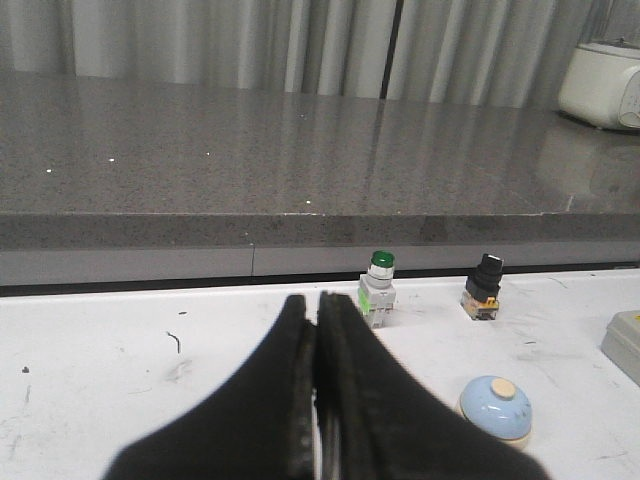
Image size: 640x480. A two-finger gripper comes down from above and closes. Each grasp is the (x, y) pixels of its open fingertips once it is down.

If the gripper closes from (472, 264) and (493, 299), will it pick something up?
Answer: Yes

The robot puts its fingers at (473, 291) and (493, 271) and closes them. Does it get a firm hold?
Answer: Yes

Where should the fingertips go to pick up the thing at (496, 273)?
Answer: [[458, 281], [515, 282]]

